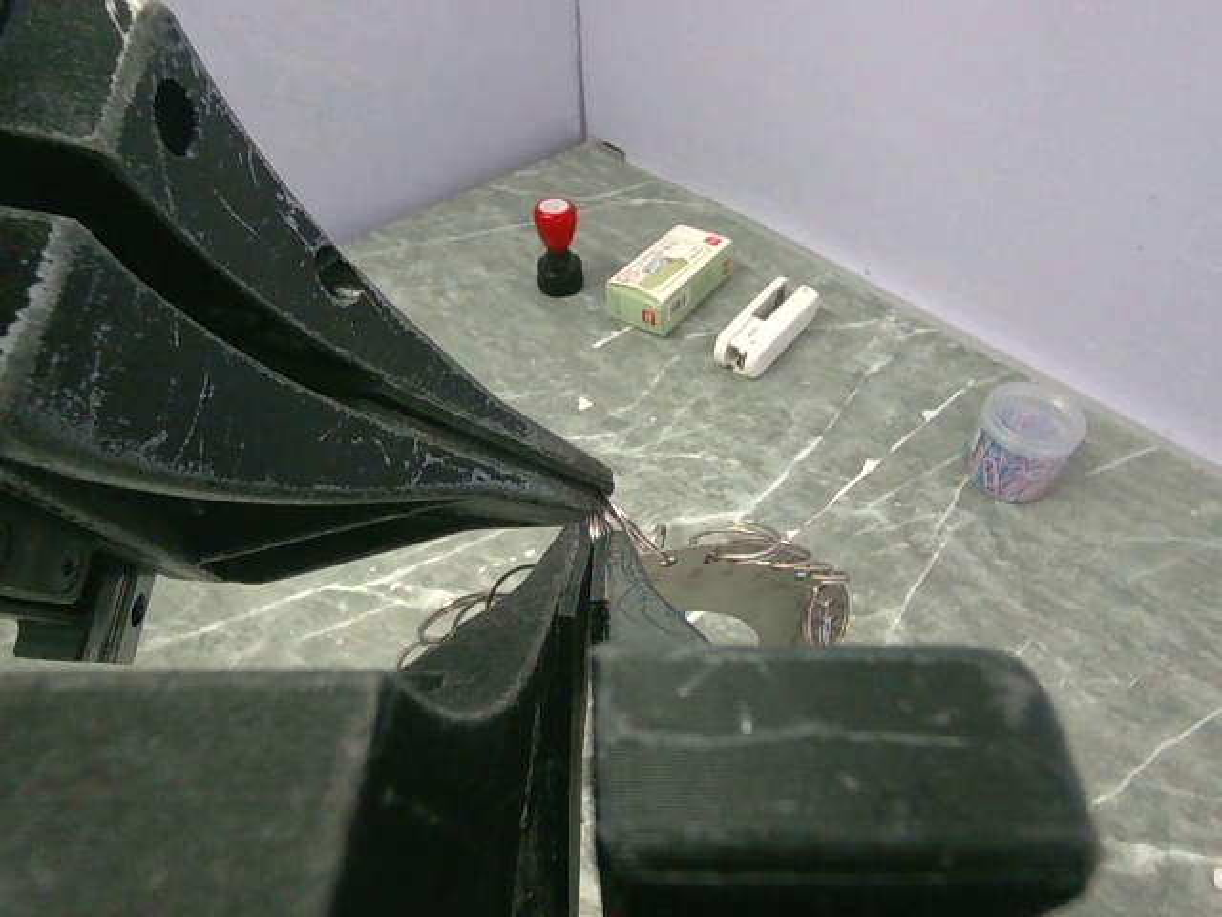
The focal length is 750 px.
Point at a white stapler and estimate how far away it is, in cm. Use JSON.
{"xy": [778, 314], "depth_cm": 58.0}
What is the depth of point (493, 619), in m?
0.10
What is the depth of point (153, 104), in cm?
7.9
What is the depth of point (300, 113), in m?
0.64
